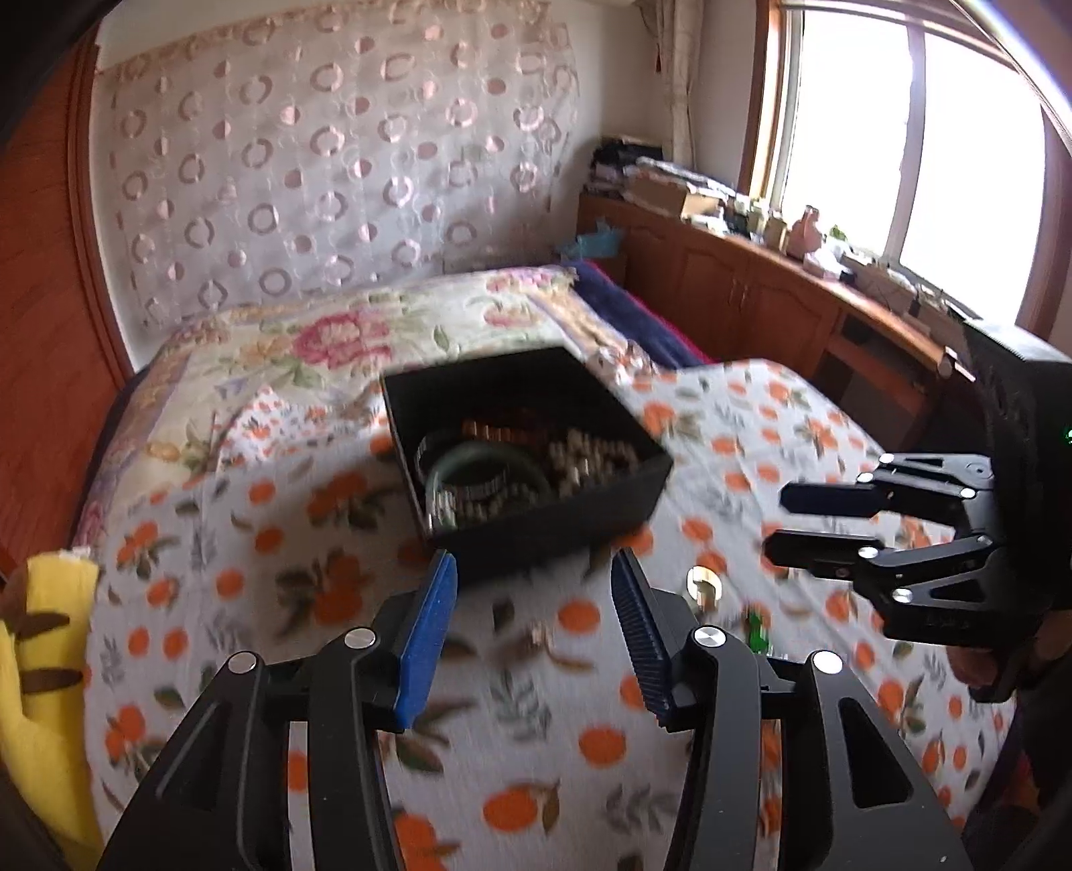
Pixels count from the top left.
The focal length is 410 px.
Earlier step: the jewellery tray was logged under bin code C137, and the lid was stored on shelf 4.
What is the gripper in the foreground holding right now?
It isn't holding anything; its jaws are open and empty.
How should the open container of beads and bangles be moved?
Grip it firmly by a side wall and keep it level so the jewellery inside doesn't spill out.
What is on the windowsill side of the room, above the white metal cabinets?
The cabinets there are brown wood rather than white metal, and papers, bottles and other small items are piled on top of them.
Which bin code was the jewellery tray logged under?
It was logged under bin code C137.
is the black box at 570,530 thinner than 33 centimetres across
yep
